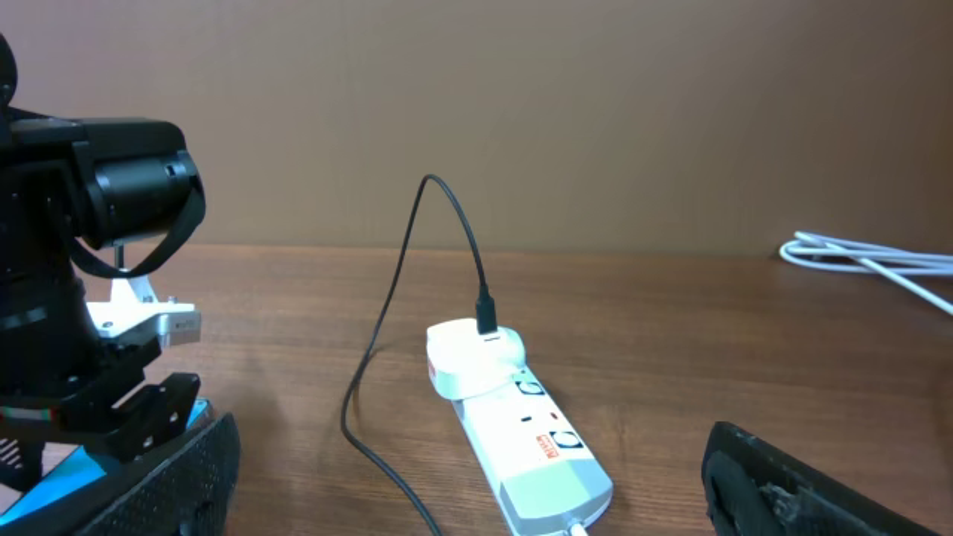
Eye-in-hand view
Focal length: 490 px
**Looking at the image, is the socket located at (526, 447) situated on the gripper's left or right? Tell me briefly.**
My answer: right.

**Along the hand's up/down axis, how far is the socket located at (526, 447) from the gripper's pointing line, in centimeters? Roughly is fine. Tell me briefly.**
Move 16 cm down.

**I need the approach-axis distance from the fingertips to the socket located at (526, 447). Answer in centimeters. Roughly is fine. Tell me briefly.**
Roughly 16 cm ahead of the tips.

